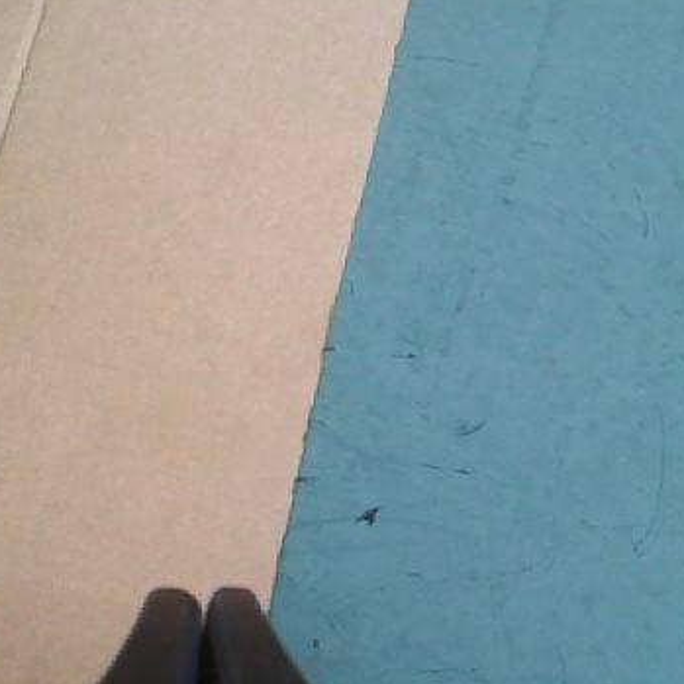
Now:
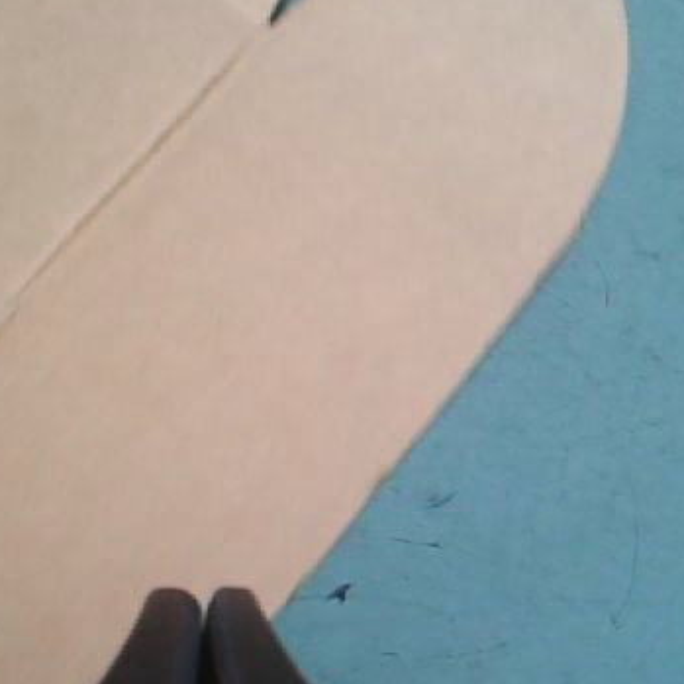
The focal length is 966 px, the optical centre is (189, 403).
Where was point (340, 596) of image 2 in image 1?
[368, 519]
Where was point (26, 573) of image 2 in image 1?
[65, 489]
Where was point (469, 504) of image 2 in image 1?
[499, 433]
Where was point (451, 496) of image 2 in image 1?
[482, 425]
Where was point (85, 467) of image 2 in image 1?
[122, 389]
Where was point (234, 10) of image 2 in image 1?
out of view
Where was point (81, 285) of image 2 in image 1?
[120, 208]
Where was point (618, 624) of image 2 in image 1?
[640, 551]
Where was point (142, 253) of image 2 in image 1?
[180, 178]
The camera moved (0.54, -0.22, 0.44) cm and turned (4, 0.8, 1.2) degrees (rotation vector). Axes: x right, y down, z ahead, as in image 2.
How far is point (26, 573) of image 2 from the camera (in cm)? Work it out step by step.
Match in image 1: (65, 489)
Lens distortion: small
Without the rotation = (65, 489) rotated by (-4, -0.8, -1.2) degrees = (53, 560)
Disparity in x = 53 - 26 = 27 px
Pixels from centre = 53 - 189 = -136 px
Depth = (focal length * move right - pixels from centre * move ahead) / disparity = (966 * 0.54 - (-136) * 0.44) / 27 = (521.64 - (-59.84)) / 27 = 581.48 / 27 = 21.5 cm
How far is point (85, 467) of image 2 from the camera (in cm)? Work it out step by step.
Match in image 1: (122, 389)
Lens distortion: small
Without the rotation = (122, 389) rotated by (-4, -0.8, -1.2) degrees = (109, 458)
Disparity in x = 109 - 85 = 24 px
Pixels from centre = 109 - 189 = -80 px
Depth = (focal length * move right - pixels from centre * move ahead) / disparity = (966 * 0.54 - (-80) * 0.44) / 24 = (521.64 - (-35.2)) / 24 = 556.84 / 24 = 23.2 cm
